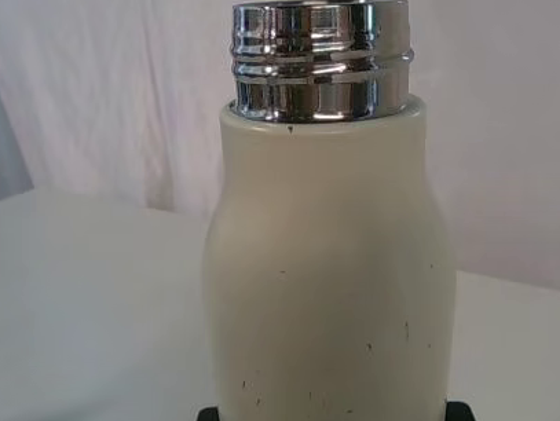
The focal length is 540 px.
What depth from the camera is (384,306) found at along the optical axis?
0.393 ft

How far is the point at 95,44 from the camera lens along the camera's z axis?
0.71 m

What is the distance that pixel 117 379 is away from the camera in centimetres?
36.3

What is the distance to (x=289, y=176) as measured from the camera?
0.11 metres

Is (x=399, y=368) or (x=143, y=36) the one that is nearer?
(x=399, y=368)

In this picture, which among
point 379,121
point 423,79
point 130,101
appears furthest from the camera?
point 130,101

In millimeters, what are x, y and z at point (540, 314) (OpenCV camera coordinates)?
(196, 78, 392)

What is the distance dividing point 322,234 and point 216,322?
0.04 meters

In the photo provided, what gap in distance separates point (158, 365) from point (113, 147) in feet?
1.50

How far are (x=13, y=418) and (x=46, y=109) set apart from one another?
0.58 m

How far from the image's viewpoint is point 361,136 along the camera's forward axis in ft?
0.36

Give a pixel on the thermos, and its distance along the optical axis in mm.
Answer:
[326,336], 121 mm

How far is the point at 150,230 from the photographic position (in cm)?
61.6

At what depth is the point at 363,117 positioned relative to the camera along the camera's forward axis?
11.3 cm

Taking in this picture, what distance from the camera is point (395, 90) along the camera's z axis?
4.58 inches

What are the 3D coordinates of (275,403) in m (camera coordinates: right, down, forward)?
(-0.001, 0.048, 0.132)

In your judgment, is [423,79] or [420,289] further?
[423,79]

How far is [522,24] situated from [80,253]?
1.513ft
